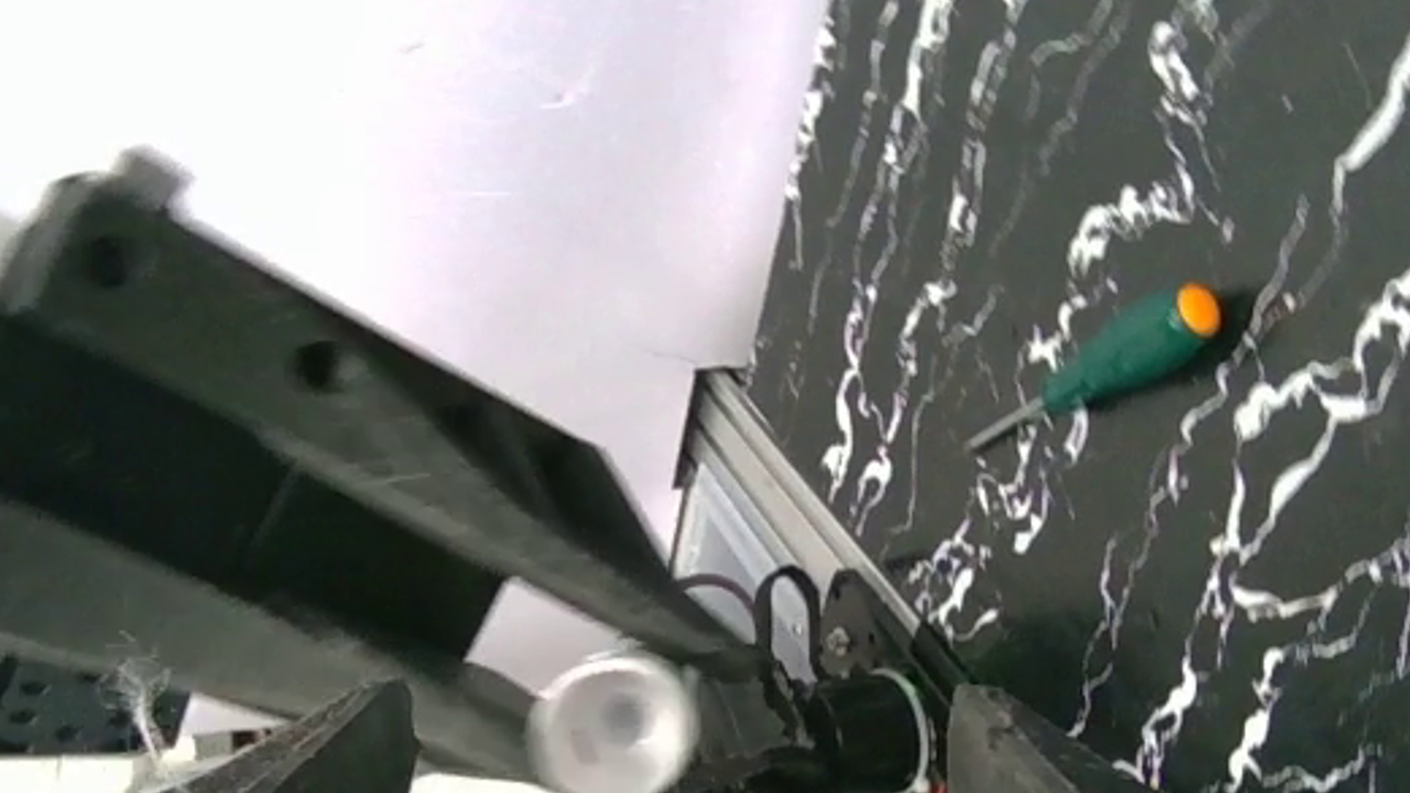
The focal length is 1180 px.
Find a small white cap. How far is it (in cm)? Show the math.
Pixel: (610, 723)
Edges: (529, 730), (696, 730)
Size in the image = 696 - 529 = 167 px
Actual size: about 2.3 cm
Distance from the camera = focal length * actual size / size in the image = 1180 * 2.3 / 167 = 16.3 cm
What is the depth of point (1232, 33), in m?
0.397
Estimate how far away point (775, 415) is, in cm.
71.6
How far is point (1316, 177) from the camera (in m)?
0.372
